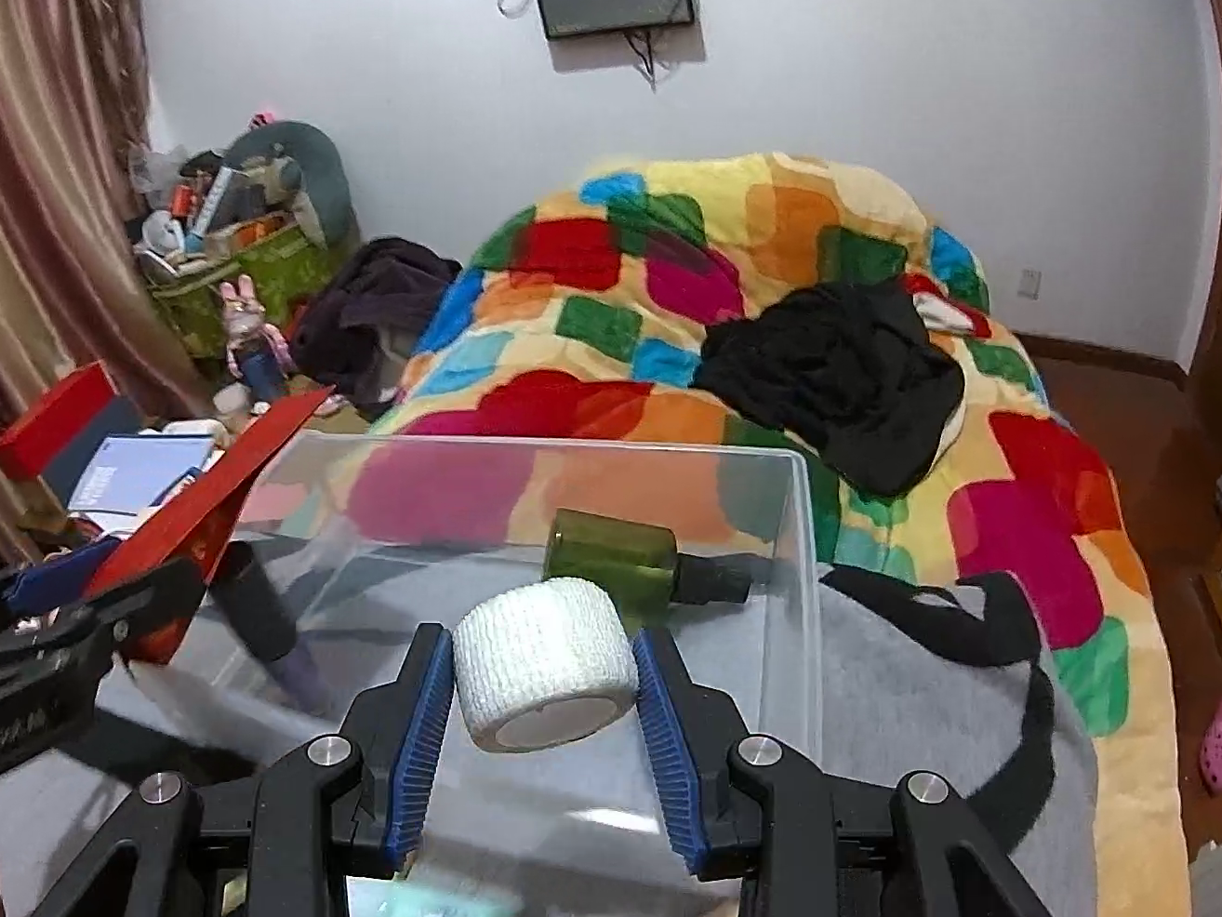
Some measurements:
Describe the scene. A gripper holds a white roll over a clear plastic container in a bedroom. Behind it is a bed with a colourful cover and a black garment on top. Assorted clutter sits by the curtain on the left, and a screen is mounted on the far wall.
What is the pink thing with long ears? A rabbit figure
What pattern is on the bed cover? It has rounded blocks of many bright colours on a pale yellow background.
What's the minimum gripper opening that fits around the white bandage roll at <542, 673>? It's about 35 millimeters across.
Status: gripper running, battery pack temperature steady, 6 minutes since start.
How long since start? 6 minutes
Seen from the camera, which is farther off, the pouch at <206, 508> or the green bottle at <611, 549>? The green bottle is further away.
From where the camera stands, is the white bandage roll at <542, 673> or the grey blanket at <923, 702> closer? I'd say the white bandage roll.
